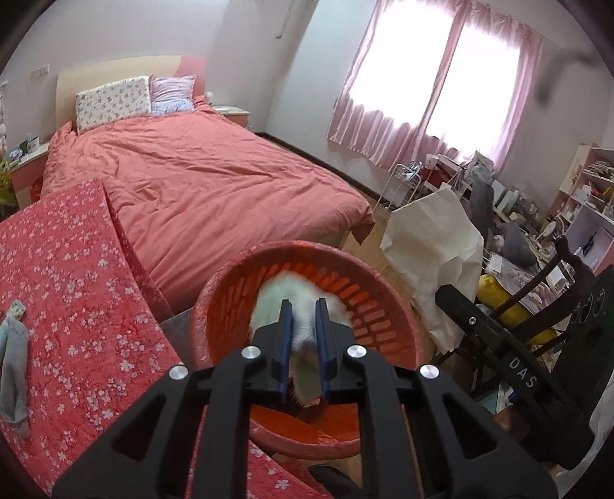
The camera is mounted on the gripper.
<question>Please determine whether the red slotted plastic basket near [383, 307] is closer to the camera than the spot at pixel [475, 261].</question>
<answer>no</answer>
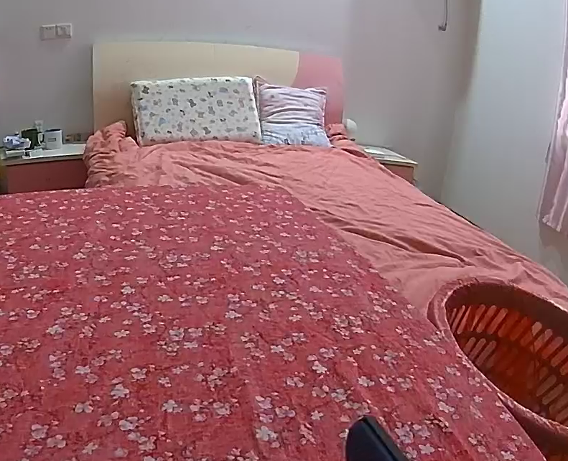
<question>Please determine whether the spot at pixel [349, 123] is closer to the camera than the red cloth near [62, 340].</question>
<answer>no</answer>
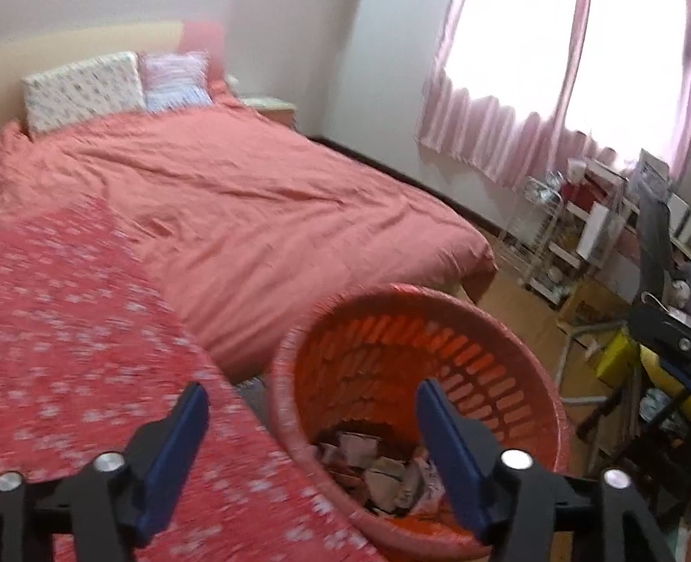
<question>Please determine whether the flowered cloth near [13, 386] is closer to the camera than the spot at pixel [521, 302].</question>
<answer>yes</answer>
